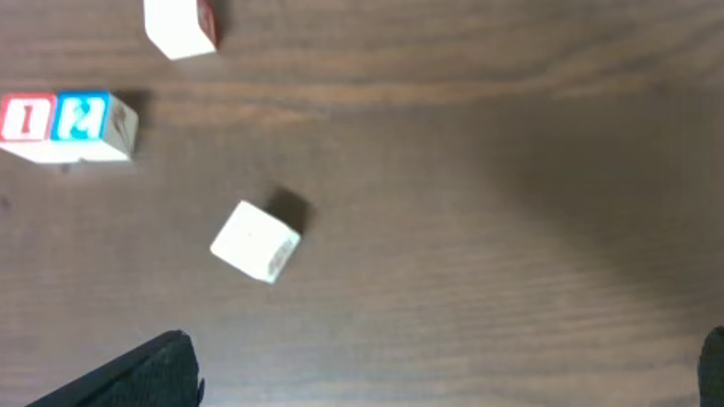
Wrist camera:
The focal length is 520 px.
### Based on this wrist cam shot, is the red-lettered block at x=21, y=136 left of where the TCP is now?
Yes.

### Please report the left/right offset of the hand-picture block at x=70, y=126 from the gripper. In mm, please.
206 millimeters to the left.

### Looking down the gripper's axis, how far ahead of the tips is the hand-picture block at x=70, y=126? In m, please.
0.198 meters.

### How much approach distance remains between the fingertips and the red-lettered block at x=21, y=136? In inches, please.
7.7 inches.

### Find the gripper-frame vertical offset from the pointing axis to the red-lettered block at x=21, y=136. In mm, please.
24 millimeters down.

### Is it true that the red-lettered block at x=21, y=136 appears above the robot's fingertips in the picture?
Yes.

